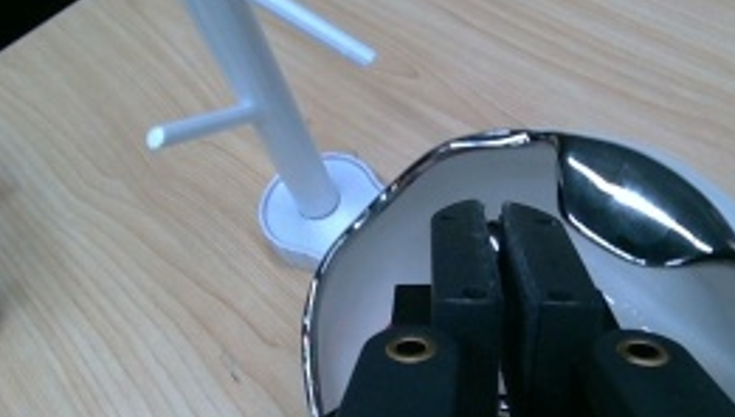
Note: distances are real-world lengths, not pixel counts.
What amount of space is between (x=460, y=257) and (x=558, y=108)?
0.779 feet

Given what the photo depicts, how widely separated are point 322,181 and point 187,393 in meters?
0.11

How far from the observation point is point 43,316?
0.32 m

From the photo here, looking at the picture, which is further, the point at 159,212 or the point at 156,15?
the point at 156,15

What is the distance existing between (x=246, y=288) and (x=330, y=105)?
11.6 cm

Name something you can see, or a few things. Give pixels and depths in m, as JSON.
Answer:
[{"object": "shiny bowl", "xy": [632, 198], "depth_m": 0.133}, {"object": "white peg stand", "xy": [254, 66], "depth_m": 0.221}]

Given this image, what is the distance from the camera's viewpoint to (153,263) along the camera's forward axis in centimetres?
31.7

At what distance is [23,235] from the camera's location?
0.35m

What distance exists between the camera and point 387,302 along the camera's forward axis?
201 mm

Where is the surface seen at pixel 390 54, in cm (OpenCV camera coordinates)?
(1.4, -8.9, 36.2)

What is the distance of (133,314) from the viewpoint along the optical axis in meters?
0.30

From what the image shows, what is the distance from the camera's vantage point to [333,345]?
0.18 m

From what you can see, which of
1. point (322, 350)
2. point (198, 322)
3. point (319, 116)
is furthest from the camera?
point (319, 116)

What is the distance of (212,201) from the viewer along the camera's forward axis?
33.0 centimetres

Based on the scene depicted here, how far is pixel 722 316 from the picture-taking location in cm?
12.5

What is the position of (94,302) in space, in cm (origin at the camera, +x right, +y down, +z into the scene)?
(-13.1, 4.6, 31.3)

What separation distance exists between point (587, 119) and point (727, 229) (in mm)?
183

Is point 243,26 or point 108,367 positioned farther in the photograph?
point 108,367
